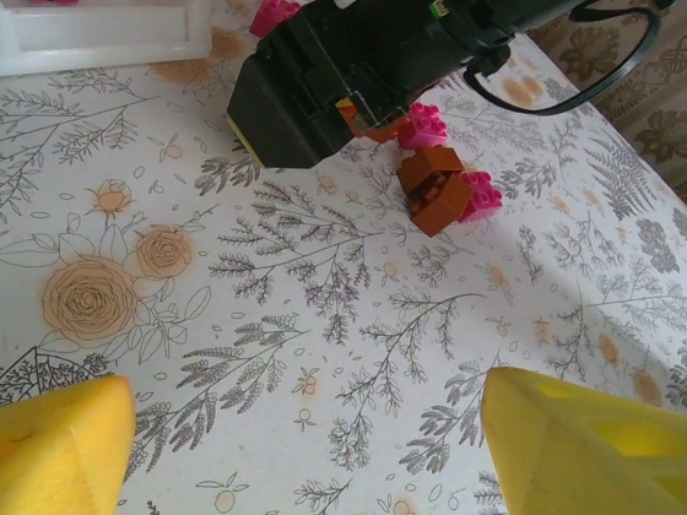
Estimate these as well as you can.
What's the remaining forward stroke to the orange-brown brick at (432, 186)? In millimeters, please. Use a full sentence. The forward distance from the fingertips along the tool axis to the orange-brown brick at (432, 186) is 238 millimeters.
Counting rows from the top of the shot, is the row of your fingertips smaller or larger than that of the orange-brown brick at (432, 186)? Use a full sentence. The row number is larger for the fingertips.
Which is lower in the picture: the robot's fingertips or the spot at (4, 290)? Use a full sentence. The robot's fingertips are lower in the picture.
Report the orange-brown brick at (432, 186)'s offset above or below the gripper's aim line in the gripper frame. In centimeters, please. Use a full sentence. The up/down offset of the orange-brown brick at (432, 186) from the tool axis, in the gripper's own frame, is 5.1 centimeters down.
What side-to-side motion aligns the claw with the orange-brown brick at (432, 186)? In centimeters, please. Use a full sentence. For the fingers to line up with the orange-brown brick at (432, 186), the hand should shift 9.0 centimeters to the right.
